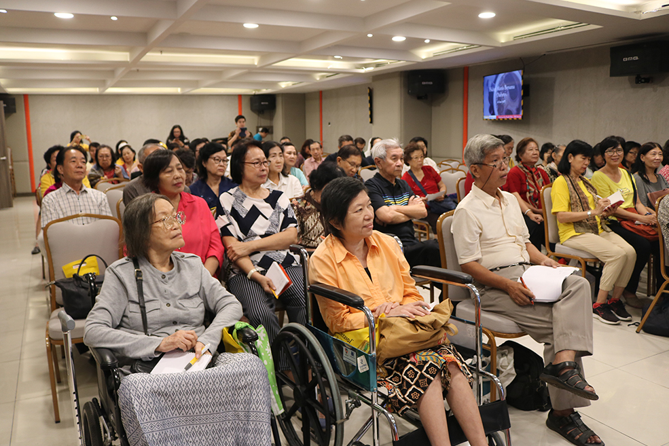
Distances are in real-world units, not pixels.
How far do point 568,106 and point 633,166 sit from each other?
12.3 ft

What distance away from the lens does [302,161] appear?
8916mm

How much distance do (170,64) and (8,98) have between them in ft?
22.9

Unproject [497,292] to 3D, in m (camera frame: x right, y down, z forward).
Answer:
(0.82, 0.35, 2.59)

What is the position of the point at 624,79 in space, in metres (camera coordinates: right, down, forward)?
(4.19, -2.08, 7.42)

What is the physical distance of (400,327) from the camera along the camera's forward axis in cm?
191

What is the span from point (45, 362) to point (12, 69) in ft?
28.1

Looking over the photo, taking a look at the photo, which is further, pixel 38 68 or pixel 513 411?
pixel 38 68

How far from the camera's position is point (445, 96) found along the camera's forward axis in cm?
1116

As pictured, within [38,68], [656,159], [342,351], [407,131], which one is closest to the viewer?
[342,351]

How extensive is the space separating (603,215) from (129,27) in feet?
20.2

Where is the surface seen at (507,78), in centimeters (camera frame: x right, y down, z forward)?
(307, -258, 915)

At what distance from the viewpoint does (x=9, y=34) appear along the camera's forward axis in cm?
665

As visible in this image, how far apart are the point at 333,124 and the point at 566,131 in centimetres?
788

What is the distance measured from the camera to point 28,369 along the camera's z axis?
3176mm

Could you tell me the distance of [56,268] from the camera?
294 cm

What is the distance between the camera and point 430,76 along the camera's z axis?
1077cm

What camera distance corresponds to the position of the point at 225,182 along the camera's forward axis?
3663 mm

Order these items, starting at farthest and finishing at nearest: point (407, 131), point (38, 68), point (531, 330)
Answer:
point (407, 131)
point (38, 68)
point (531, 330)

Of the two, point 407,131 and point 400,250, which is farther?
point 407,131

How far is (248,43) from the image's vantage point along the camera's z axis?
7.91 metres

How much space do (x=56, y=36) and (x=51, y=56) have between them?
1720 millimetres

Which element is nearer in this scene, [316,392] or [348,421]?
[316,392]
